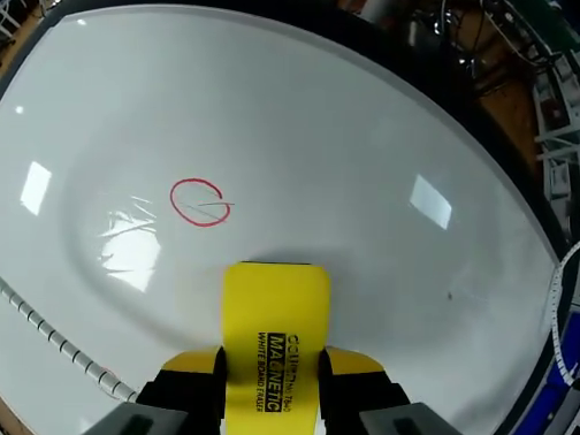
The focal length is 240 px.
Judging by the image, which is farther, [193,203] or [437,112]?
[437,112]

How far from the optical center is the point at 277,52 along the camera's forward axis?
0.15 metres

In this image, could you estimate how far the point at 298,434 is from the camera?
9.2 centimetres

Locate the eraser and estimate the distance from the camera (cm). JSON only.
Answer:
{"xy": [276, 348], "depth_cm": 10.3}

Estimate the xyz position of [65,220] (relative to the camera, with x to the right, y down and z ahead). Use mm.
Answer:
(-165, -4, 122)

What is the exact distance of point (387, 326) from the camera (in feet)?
0.47

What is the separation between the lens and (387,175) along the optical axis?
0.15m

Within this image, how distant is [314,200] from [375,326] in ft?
0.30

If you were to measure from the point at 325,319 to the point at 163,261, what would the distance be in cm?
9.8

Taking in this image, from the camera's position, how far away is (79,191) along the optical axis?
0.411ft

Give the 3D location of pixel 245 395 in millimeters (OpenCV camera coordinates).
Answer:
(-21, 88, 96)

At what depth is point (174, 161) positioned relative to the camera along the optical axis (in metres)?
0.14

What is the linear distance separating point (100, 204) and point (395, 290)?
0.21 meters

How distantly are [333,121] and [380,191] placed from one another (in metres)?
0.05

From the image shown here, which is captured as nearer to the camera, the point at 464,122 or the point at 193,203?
the point at 193,203

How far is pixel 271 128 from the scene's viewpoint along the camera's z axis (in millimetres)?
144

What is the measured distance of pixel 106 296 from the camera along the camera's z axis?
0.401ft
